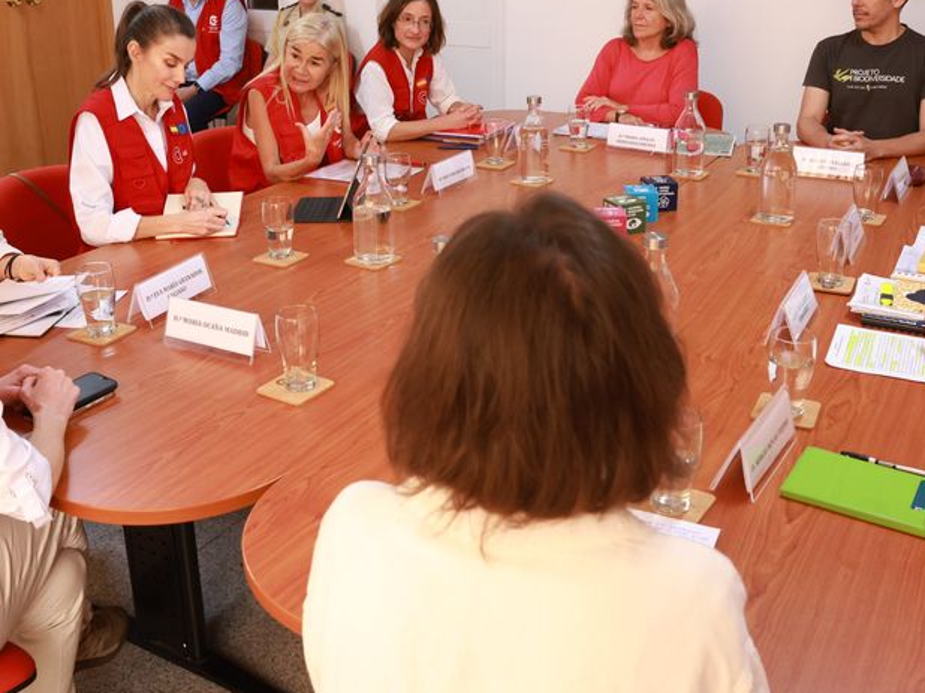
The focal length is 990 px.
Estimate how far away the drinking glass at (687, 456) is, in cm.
143.0
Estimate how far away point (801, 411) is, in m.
1.70
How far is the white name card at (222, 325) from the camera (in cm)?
196.1
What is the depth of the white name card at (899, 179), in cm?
302.1
